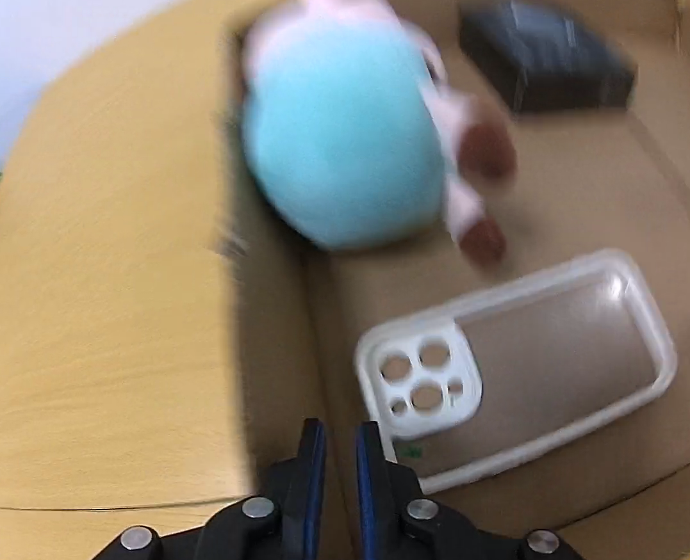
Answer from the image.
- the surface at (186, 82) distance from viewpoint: 332 mm.
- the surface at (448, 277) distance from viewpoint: 180 mm.
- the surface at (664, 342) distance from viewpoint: 140 mm.
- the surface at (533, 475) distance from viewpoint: 135 mm.
